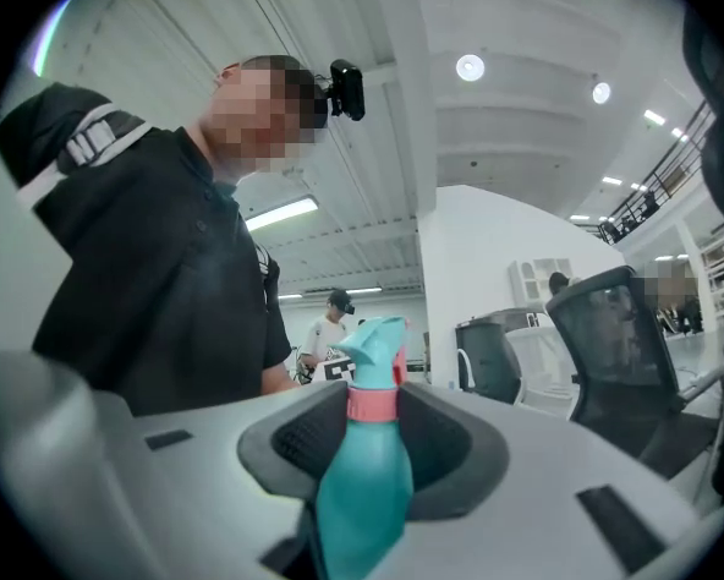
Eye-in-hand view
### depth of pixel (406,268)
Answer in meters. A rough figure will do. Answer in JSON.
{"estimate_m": 4.2}

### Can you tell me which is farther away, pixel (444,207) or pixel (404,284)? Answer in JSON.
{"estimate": "pixel (404,284)"}

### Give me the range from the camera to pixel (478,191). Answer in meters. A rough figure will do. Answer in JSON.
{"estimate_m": 2.6}

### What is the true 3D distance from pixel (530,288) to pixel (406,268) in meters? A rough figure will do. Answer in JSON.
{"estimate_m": 2.6}

